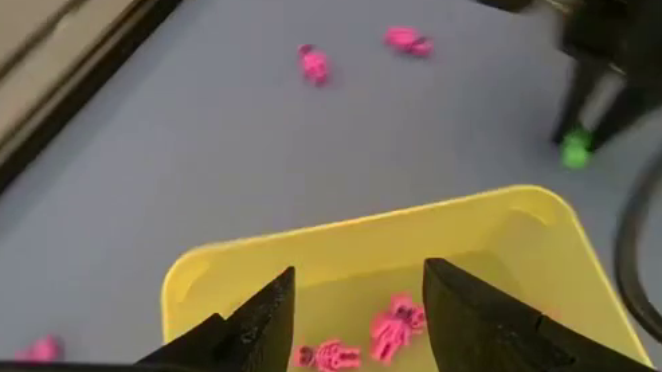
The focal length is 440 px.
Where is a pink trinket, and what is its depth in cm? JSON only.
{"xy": [404, 38], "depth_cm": 32.2}
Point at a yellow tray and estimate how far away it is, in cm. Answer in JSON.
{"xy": [506, 231], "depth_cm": 22.9}
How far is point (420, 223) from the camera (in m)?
0.210
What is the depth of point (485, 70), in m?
0.316
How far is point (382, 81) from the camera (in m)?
0.317
